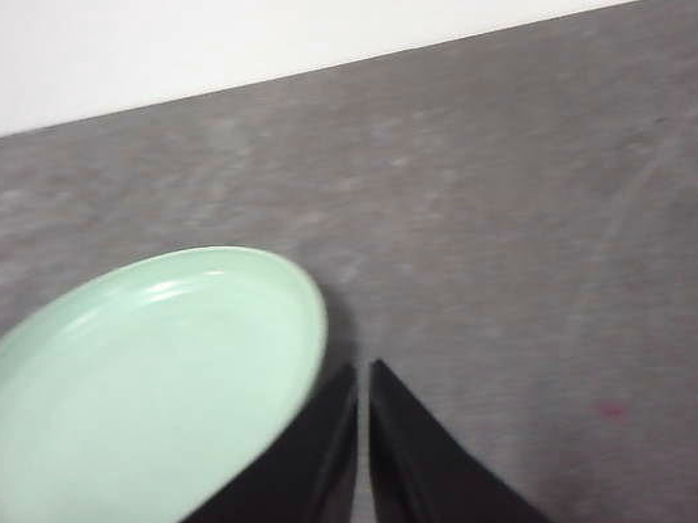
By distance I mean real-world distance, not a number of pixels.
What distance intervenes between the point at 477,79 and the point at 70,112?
526 millimetres

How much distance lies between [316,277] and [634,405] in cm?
18.9

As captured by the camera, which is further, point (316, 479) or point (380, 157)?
point (380, 157)

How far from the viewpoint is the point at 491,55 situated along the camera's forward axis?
59.3 cm

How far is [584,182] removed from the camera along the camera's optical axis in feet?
1.21

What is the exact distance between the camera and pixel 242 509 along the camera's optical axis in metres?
0.07

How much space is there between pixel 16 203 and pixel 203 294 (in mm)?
327

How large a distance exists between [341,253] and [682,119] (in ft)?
0.83

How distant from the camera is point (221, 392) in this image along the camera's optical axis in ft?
0.97

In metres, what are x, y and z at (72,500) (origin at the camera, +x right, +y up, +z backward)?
(-0.122, -0.105, -0.269)

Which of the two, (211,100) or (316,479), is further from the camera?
(211,100)

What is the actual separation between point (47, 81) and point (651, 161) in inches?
27.45

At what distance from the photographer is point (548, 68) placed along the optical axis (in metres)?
0.53

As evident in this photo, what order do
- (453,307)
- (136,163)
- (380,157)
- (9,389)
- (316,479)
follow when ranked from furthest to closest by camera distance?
1. (136,163)
2. (380,157)
3. (9,389)
4. (453,307)
5. (316,479)

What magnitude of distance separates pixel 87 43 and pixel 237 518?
75.9 centimetres

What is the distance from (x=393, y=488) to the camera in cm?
9.3

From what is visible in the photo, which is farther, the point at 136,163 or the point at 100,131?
the point at 100,131

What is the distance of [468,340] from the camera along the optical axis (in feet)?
0.94

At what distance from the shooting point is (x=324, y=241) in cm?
39.1

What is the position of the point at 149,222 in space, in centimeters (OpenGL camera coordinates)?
(-16.0, 3.2, -47.9)

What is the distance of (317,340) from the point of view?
0.926ft

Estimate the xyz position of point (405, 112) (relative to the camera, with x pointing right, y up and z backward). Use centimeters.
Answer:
(5.1, 13.6, -53.1)

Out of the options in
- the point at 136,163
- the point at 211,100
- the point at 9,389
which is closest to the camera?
the point at 9,389
